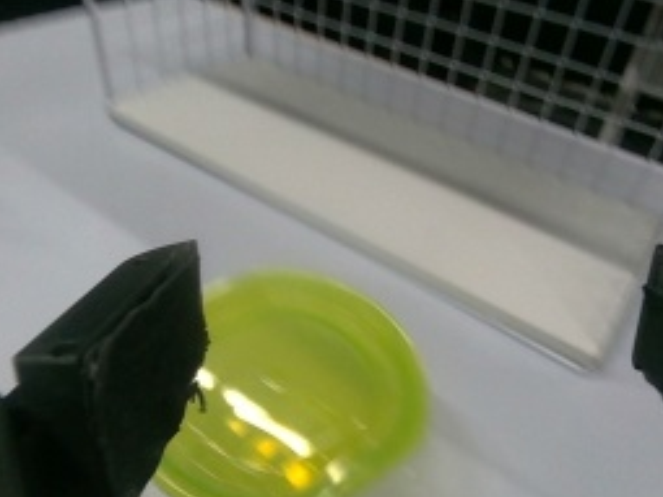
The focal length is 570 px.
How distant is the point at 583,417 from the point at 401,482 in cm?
9.8

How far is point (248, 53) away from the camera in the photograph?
55.1 cm

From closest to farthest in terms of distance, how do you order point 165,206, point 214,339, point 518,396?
point 214,339 < point 518,396 < point 165,206

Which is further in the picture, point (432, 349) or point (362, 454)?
point (432, 349)

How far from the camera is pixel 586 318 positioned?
11.84 inches

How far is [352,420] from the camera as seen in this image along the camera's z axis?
198 mm

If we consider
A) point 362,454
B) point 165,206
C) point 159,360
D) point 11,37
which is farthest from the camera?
point 11,37

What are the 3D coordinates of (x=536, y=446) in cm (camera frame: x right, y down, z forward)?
(9.5, 9.1, 25.5)

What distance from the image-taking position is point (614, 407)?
272 millimetres

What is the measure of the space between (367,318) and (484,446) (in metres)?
0.09

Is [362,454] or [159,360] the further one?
[362,454]

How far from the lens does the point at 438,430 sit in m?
0.26

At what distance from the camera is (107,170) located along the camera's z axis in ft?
1.32

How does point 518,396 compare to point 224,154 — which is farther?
point 224,154

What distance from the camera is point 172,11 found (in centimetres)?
65.0

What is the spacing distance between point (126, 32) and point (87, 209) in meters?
0.31

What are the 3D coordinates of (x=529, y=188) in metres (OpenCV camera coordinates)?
(0.142, -0.043, 0.397)

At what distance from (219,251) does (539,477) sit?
21.2cm

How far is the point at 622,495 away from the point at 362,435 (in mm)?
131

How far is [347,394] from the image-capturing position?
0.21 metres

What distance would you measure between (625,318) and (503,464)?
122mm

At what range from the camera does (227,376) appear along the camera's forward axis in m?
0.21

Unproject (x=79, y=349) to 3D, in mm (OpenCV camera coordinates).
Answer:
(-28, 11, 64)
